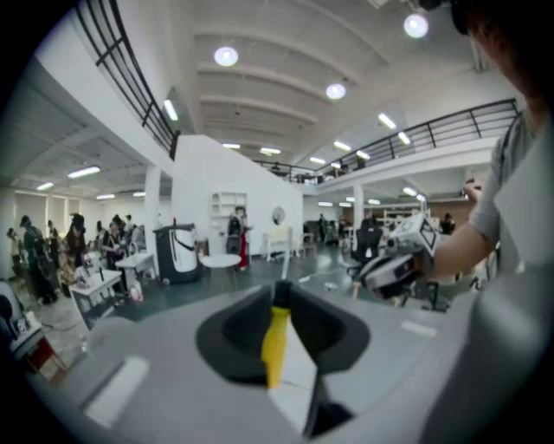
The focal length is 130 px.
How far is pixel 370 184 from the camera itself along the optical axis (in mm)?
3627

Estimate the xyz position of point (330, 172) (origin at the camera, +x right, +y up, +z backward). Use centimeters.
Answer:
(235.5, 223.9, -536.0)

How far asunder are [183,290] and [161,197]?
4.753 meters

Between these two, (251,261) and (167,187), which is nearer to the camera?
(251,261)

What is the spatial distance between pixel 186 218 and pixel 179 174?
118.6 cm

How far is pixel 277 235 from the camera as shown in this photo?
11.817ft

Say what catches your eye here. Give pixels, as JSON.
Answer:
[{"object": "yellow-handled screwdriver", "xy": [276, 343]}]

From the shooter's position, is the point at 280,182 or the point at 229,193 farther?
the point at 280,182

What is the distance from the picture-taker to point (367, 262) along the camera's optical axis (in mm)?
2041

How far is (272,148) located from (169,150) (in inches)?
230.94

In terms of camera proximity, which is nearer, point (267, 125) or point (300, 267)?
point (300, 267)

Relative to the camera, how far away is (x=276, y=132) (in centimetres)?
607.6

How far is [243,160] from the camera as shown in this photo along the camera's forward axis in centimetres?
345.8

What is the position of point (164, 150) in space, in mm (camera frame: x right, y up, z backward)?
(-2952, 1890, -2525)

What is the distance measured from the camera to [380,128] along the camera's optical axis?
13.929ft

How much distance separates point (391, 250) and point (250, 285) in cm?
229.7

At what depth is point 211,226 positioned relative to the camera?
124.25 inches

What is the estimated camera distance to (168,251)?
6.044 ft
